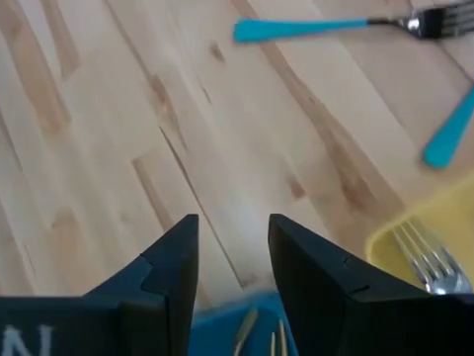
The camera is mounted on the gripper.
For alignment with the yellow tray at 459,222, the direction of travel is right.
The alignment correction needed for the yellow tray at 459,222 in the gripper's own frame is 16.8 cm to the right and 5.5 cm down.
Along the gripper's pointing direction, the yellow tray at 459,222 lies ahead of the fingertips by 10.7 cm.
